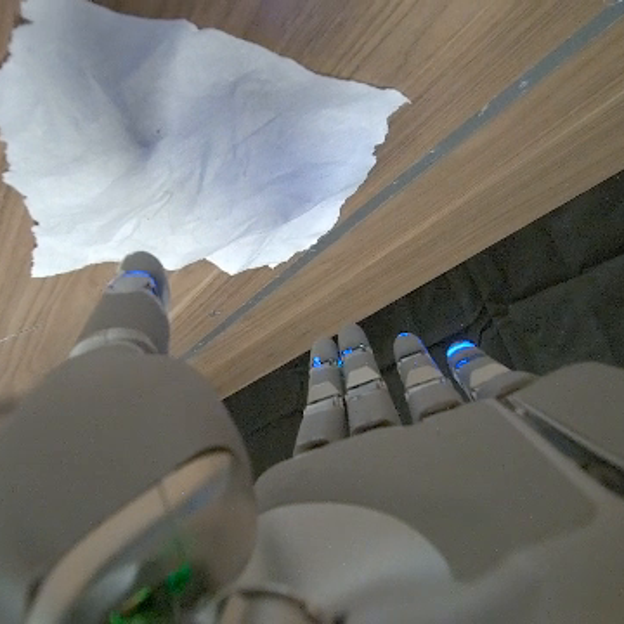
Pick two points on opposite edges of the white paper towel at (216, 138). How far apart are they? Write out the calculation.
Real size ~ 19.9 cm
Edges: (0, 138), (383, 138)
Size in the image = 383 - 0 = 383 px
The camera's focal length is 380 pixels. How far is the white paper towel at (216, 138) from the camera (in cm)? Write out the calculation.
Depth = focal length * real size / size in the image = 380 * 19.9 / 383 = 19.7 cm
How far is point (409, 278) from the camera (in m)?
0.500
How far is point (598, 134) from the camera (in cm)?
31.6
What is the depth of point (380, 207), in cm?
31.3
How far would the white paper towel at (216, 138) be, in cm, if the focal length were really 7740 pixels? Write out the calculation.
Depth = focal length * real size / size in the image = 7740 * 19.9 / 383 = 402.2 cm
